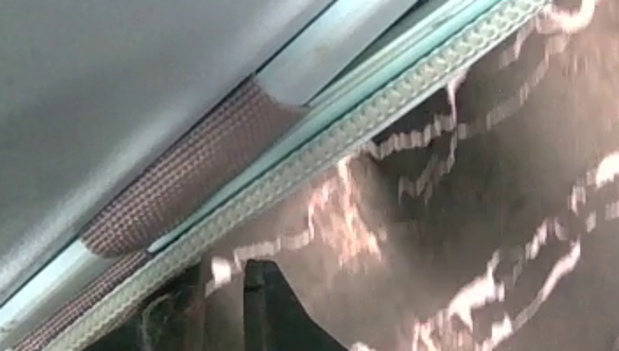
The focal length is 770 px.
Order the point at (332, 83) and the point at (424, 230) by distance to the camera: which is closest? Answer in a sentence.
It looks like the point at (332, 83) is nearer.
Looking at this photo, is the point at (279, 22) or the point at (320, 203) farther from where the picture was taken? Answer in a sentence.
The point at (320, 203) is further.
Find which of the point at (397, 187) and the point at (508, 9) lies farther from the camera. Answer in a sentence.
The more distant is the point at (397, 187).
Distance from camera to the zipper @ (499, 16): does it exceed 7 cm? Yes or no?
Yes.
